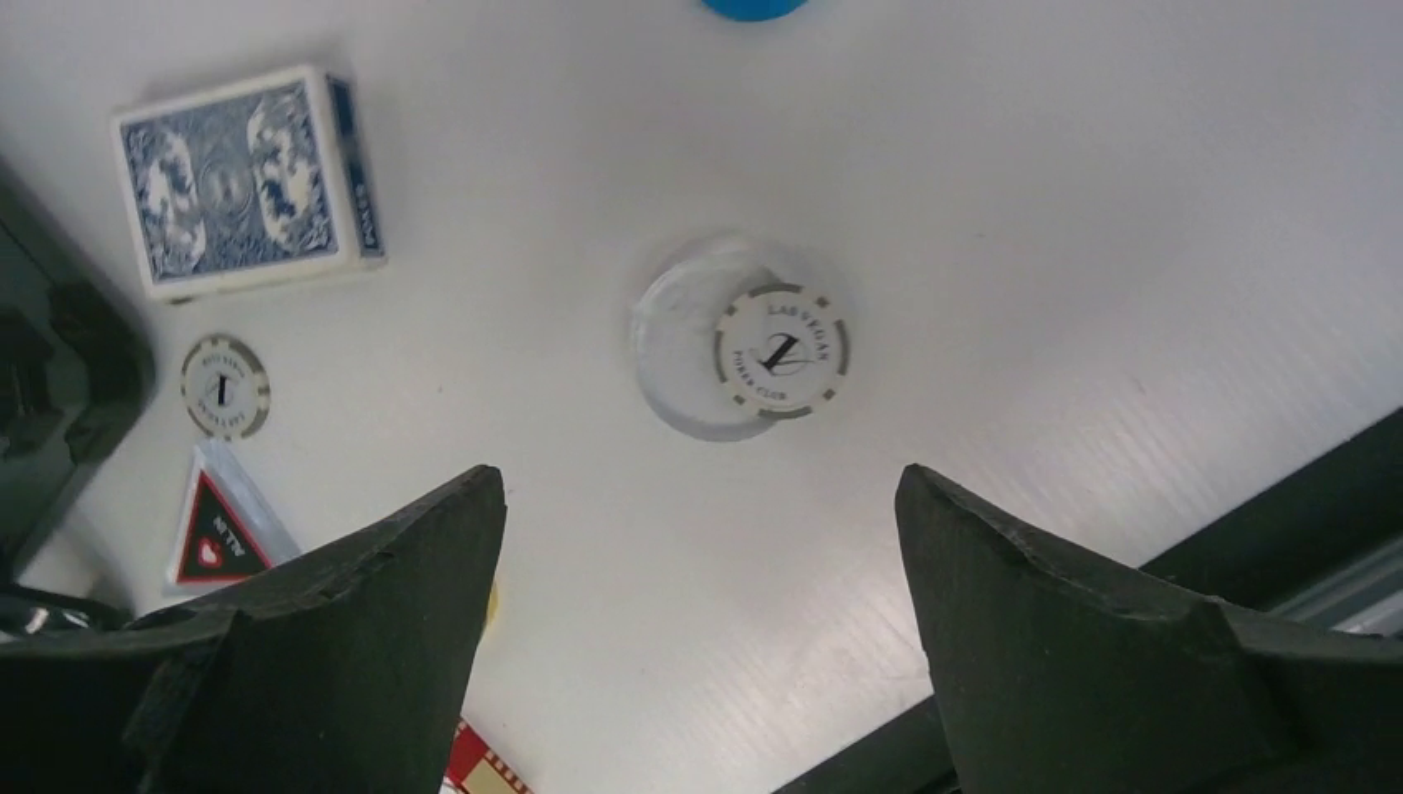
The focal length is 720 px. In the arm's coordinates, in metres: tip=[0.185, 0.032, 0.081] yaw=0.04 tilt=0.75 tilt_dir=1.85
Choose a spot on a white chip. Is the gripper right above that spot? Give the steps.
White chip: pixel (780, 351)
Where the gripper would land: (751, 414)
Offset right in the picture ≈ 0.009 m
Offset up in the picture ≈ 0.019 m
Picture right, in the arm's axes = (cos(yaw), sin(yaw)) = (cos(0.04), sin(0.04)) = (0.999, 0.040)
Picture up, in the arm's axes = (-sin(yaw), cos(yaw)) = (-0.040, 0.999)
Move = offset right × picture right + offset up × picture up = 0.009 × (0.999, 0.040) + 0.019 × (-0.040, 0.999) = (0.008, 0.019) m
Goal = tip + move = (0.185, 0.032) + (0.008, 0.019) = (0.193, 0.051) m
Length of the move = √(0.008² + 0.019²) = 0.021 m
Lined up (within 0.02 m)? 0.021 ≥ 0.02, so no
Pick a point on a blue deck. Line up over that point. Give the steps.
Blue deck: pixel (245, 179)
Where the gripper would land: (751, 414)
Offset right in the picture ≈ -0.171 m
Offset up in the picture ≈ 0.073 m
Picture right, in the arm's axes = (cos(yaw), sin(yaw)) = (cos(0.04), sin(0.04)) = (0.999, 0.040)
Picture up, in the arm's axes = (-sin(yaw), cos(yaw)) = (-0.040, 0.999)
Move = offset right × picture right + offset up × picture up = -0.171 × (0.999, 0.040) + 0.073 × (-0.040, 0.999) = (-0.174, 0.066) m
Goal = tip + move = (0.185, 0.032) + (-0.174, 0.066) = (0.011, 0.098) m
Length of the move = √((-0.174)² + 0.066²) = 0.186 m
Lined up already (within 0.02 m)? 0.186 ≥ 0.02, so no
